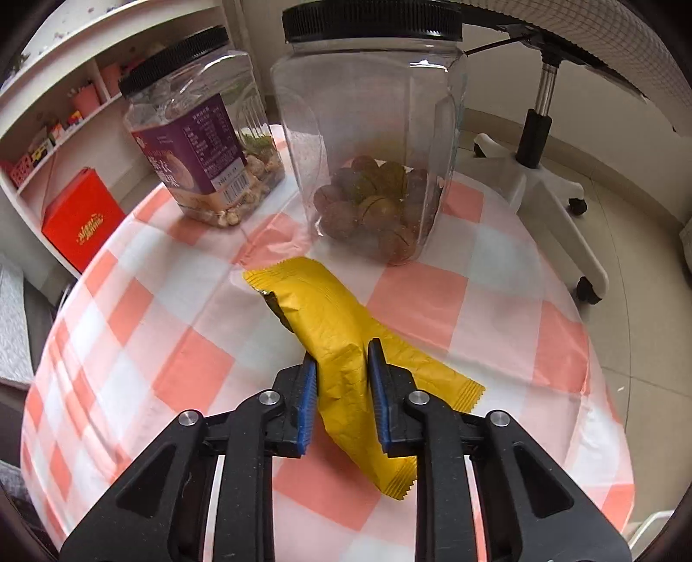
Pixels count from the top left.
distance from camera to pixel (x=184, y=229)	228 millimetres
further back: pixel (x=552, y=174) or pixel (x=184, y=321)	pixel (x=552, y=174)
measured depth of pixel (x=208, y=331)	162 millimetres
estimated depth of pixel (x=347, y=155)	129 millimetres
pixel (x=364, y=213) distance from lens	165 millimetres
measured depth of pixel (x=383, y=147)	117 millimetres
